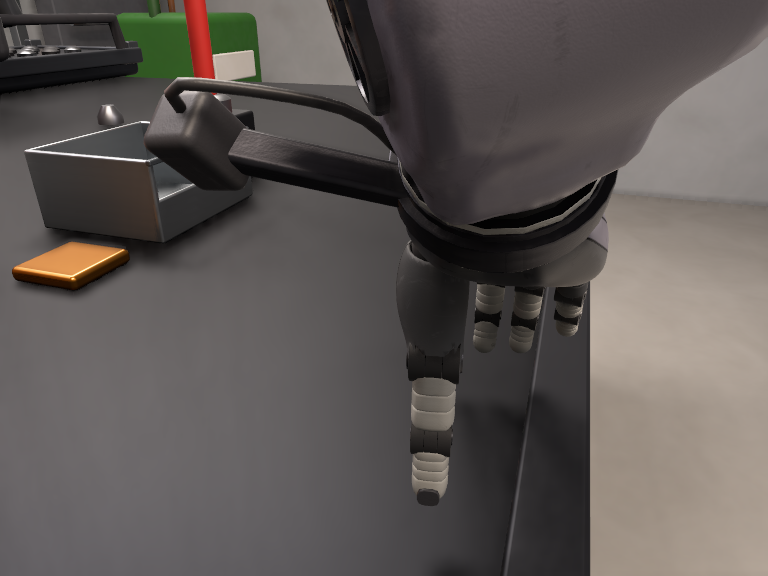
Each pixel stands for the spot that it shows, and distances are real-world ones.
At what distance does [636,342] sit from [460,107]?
212.6 cm

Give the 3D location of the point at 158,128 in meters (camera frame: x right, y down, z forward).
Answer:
(-0.059, -0.041, 0.147)

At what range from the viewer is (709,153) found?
3.363 m

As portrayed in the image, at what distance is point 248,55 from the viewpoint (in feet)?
10.316

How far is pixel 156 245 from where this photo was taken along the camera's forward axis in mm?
571

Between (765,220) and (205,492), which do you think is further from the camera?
(765,220)

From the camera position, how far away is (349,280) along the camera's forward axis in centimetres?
49.6

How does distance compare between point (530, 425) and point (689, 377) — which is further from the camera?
point (689, 377)

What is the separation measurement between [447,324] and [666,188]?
3781 millimetres

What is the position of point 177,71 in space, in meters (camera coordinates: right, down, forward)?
(-1.036, -1.086, 2.830)

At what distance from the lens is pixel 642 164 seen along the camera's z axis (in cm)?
350.3

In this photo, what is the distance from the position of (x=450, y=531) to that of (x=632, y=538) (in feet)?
4.009

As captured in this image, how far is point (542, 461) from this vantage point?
28.4 cm

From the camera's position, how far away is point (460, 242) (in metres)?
0.153

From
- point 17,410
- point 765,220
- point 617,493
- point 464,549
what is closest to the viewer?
point 464,549

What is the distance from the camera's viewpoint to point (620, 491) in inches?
54.63

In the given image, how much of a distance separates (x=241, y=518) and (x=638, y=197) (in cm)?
375.0

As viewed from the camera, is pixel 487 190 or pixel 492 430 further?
pixel 492 430

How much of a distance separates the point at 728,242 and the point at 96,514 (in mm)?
3230

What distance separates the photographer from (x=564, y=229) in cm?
15.0

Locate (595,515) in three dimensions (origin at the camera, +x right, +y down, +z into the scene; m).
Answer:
(0.496, 0.533, 1.322)

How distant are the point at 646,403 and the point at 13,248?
166.7 centimetres

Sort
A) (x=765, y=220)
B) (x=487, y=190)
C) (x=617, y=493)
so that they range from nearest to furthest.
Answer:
1. (x=487, y=190)
2. (x=617, y=493)
3. (x=765, y=220)
